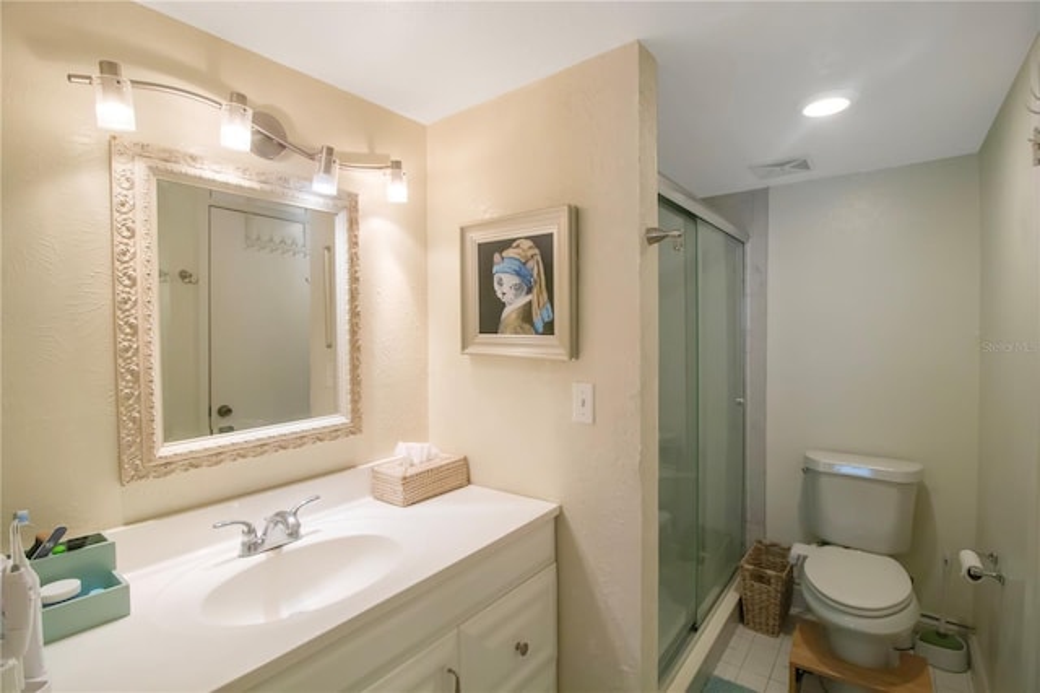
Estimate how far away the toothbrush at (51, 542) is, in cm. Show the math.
Opposite edges: (31, 558), (67, 527)
Real span across the line of sight ~ 9.5 cm
Span in pixels = sqrt((67 - 31)**2 + (558 - 527)**2) = 48 px
Focal length ~ 490 px
Depth = focal length * real span / span in pixels = 490 * 9.5 / 48 = 97.0 cm
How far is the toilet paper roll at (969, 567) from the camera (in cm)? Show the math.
Opposite edges: (970, 549), (970, 581)
Real span across the line of sight ~ 10.0 cm
Span in pixels = 581 - 549 = 32 px
Depth = focal length * real span / span in pixels = 490 * 10.0 / 32 = 153.1 cm
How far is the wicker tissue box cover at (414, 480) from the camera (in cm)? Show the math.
Opposite edges: (370, 487), (470, 475)
Real span across the line of sight ~ 32.5 cm
Span in pixels = sqrt((470 - 370)**2 + (487 - 475)**2) = 101 px
Depth = focal length * real span / span in pixels = 490 * 32.5 / 101 = 157.7 cm
